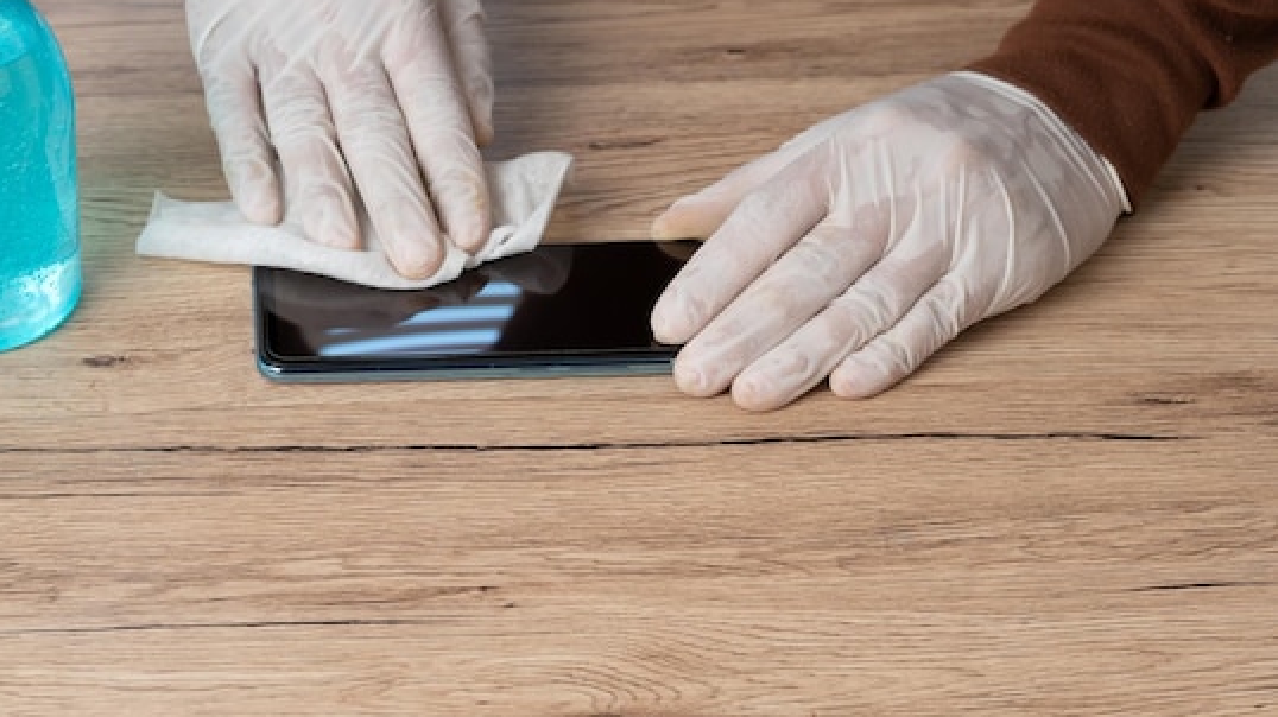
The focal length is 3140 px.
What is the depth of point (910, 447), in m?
1.09
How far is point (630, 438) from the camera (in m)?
1.08
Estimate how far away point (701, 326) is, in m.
1.12
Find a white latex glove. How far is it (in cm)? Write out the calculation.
Position in the image: (877, 240)
Edge pixels: (659, 335), (1091, 150)
Size in the image = √((1091 - 659)² + (335 - 150)²) = 470 px
True size ≈ 17.3 cm
Depth = focal length × true size / size in the image = 3140 × 17.3 / 470 = 115.6 cm
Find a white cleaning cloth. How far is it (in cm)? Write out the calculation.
Position in the image: (371, 262)
Edge pixels: (138, 252), (552, 210)
Size in the image = √((552 - 138)² + (252 - 210)²) = 416 px
True size ≈ 15.3 cm
Depth = focal length × true size / size in the image = 3140 × 15.3 / 416 = 115.5 cm
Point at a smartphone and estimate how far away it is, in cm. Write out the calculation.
Position in the image: (471, 319)
Edge pixels: (257, 338), (661, 290)
Size in the image = √((661 - 257)² + (338 - 290)²) = 407 px
True size ≈ 14.5 cm
Depth = focal length × true size / size in the image = 3140 × 14.5 / 407 = 111.9 cm
